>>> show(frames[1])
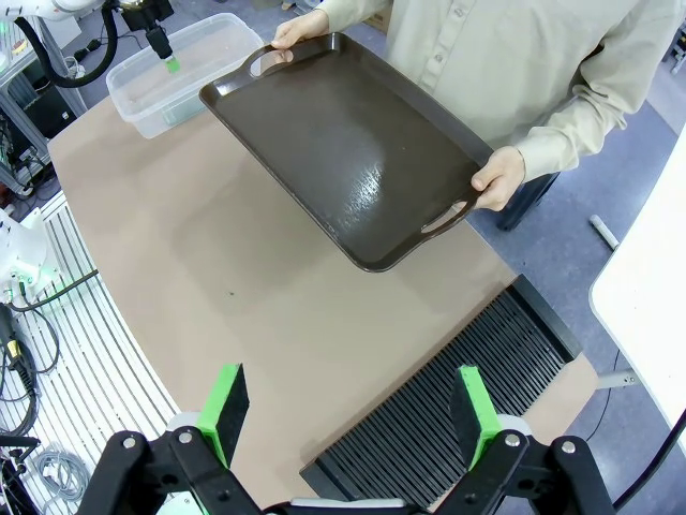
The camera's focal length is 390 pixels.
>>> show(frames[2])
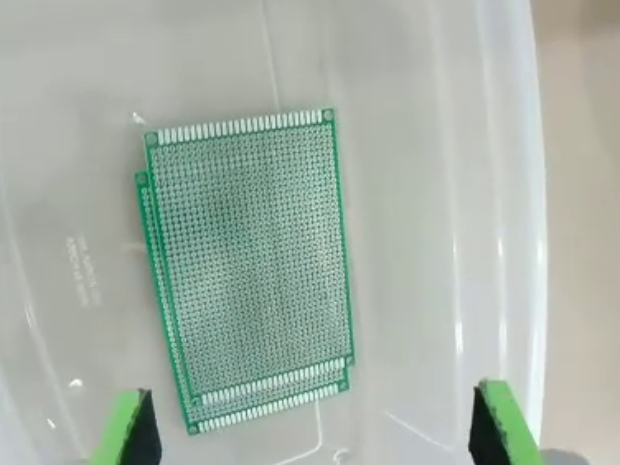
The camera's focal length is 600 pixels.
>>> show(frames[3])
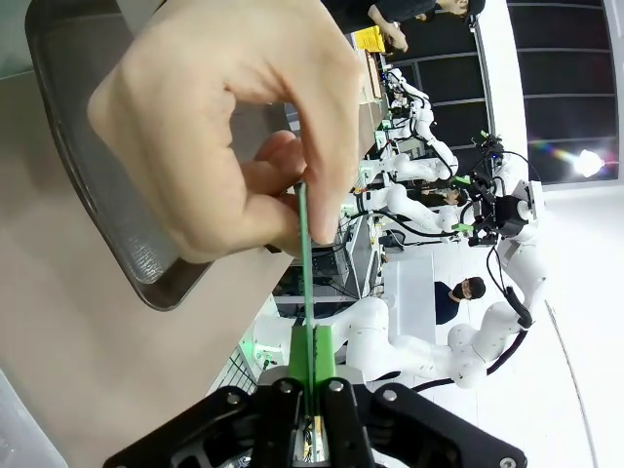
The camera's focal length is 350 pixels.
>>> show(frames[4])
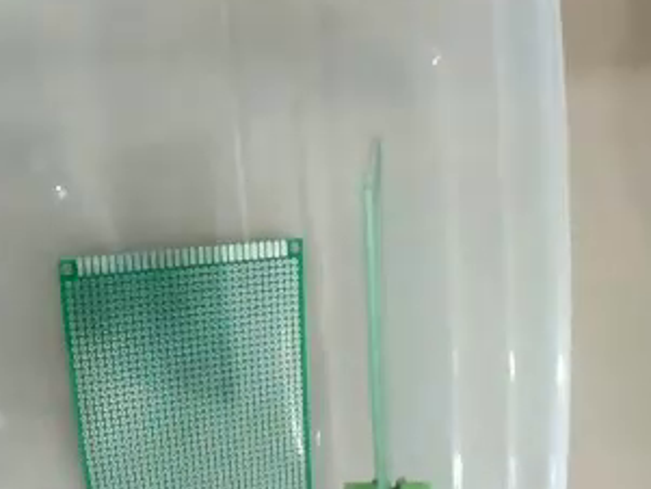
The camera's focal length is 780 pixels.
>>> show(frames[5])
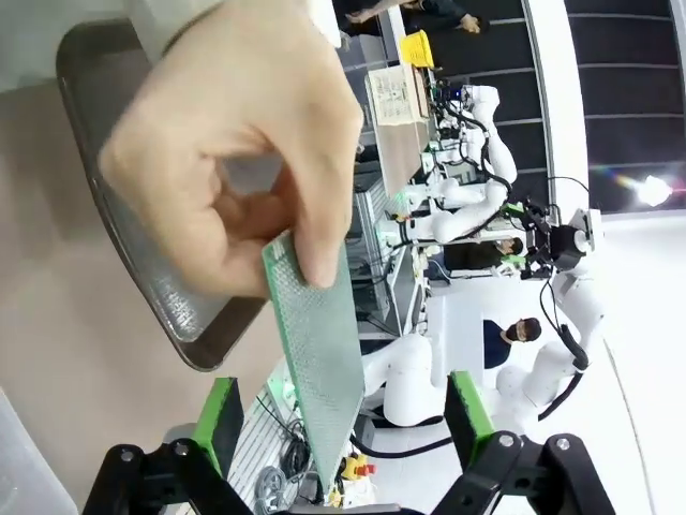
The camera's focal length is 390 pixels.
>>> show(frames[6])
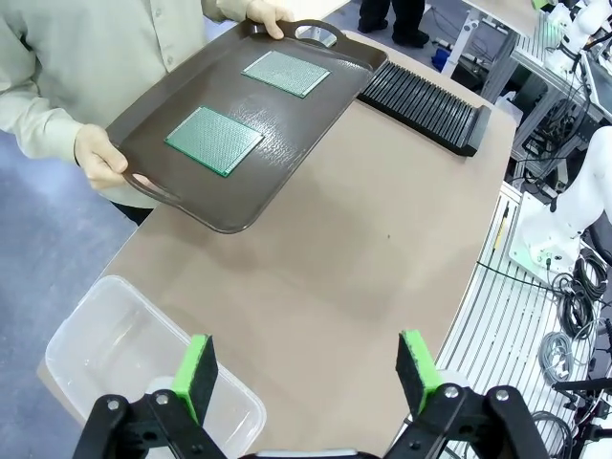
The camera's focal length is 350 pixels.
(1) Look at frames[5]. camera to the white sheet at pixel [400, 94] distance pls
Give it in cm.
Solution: 160.5 cm or so.
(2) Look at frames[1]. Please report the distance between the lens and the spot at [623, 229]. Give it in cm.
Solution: The depth is 177.2 cm.
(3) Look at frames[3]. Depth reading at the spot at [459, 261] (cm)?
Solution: I'd estimate 434.0 cm.
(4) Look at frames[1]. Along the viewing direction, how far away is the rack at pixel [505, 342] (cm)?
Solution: Estimated at 60.3 cm.
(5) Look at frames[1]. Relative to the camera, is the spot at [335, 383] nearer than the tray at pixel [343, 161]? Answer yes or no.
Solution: no
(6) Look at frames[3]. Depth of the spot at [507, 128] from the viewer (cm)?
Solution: Its depth is about 502.9 cm.
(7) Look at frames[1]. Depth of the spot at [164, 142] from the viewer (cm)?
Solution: Depth: 72.2 cm.
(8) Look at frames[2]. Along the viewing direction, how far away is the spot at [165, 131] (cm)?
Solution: I'd say 22.6 cm.
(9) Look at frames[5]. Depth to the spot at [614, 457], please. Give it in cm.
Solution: About 221.9 cm.
